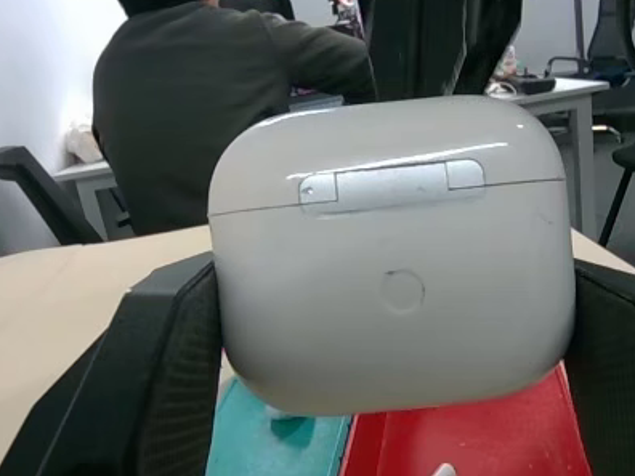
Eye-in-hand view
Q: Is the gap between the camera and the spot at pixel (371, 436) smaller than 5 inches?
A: no
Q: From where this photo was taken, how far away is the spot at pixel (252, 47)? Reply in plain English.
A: Close to 40.2 inches.
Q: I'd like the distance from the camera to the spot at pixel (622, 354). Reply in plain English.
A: Roughly 3.0 inches from the viewpoint.
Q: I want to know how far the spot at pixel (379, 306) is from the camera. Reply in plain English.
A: Its depth is about 3.5 inches.
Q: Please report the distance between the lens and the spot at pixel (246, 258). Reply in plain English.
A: Approximately 3.6 inches.
